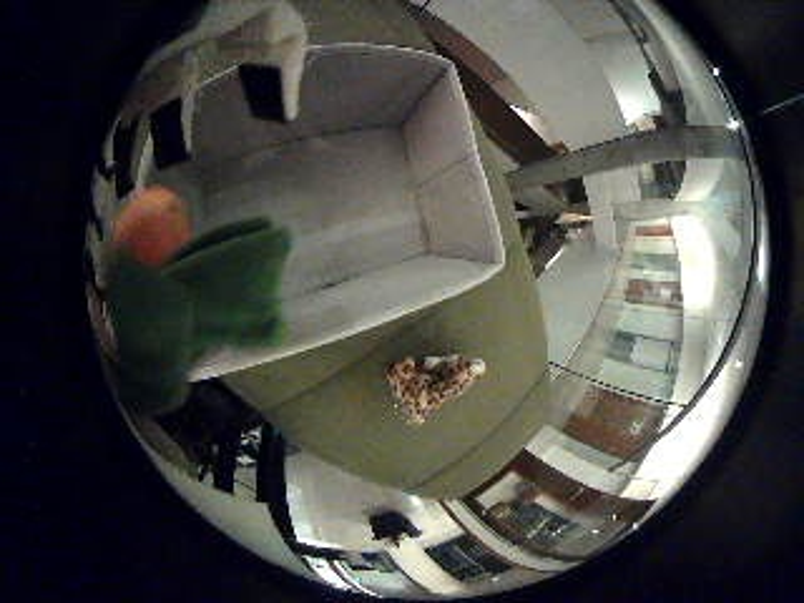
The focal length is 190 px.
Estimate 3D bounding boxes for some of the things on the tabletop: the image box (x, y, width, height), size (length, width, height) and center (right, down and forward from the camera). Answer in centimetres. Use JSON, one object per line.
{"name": "spotted giraffe plush toy", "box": [387, 354, 98, 71], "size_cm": [15.9, 11.0, 11.1], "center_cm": [4.9, 12.1, 33.0]}

